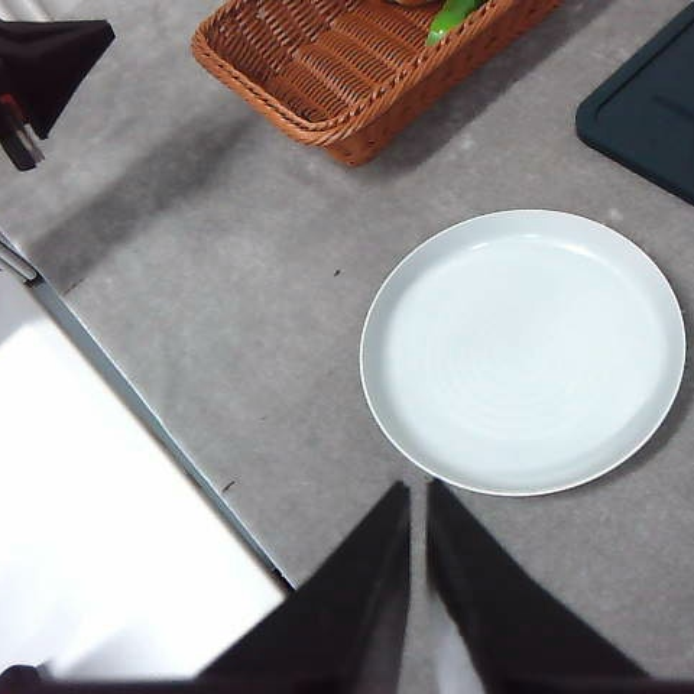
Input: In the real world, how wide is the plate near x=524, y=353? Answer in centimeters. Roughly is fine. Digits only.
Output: 19
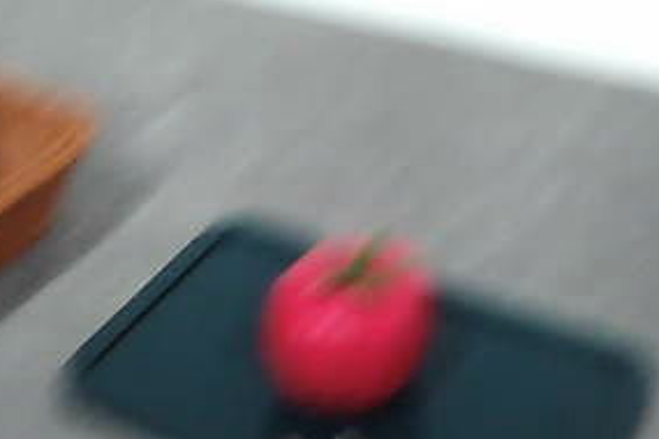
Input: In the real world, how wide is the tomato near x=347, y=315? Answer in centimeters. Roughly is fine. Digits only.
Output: 8
